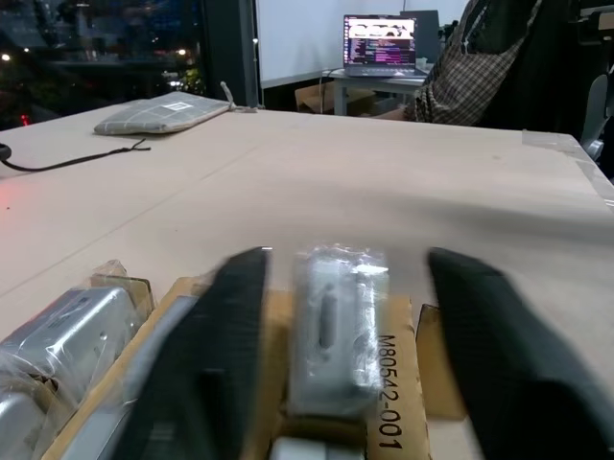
pixel (x=568, y=154) camera depth	45.5 centimetres
farther from viewpoint pixel (x=41, y=264) vs pixel (x=266, y=258)	pixel (x=41, y=264)
more remote of pixel (x=15, y=374) and pixel (x=445, y=76)	pixel (x=445, y=76)
pixel (x=51, y=382) camera depth	11.2 centimetres
depth of pixel (x=60, y=417)	10.9 centimetres
